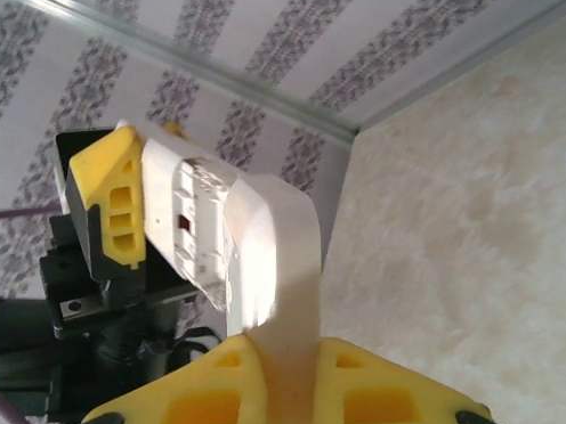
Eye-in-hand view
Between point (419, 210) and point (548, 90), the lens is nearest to point (548, 90).
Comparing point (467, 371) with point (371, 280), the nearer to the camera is point (467, 371).
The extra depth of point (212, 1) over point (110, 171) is 46.7 cm.
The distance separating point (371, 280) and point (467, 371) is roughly 22.0 cm.
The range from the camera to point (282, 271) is 8.6 cm.
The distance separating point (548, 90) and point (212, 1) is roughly 47.3 cm.
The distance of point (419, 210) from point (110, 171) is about 46.3 cm.
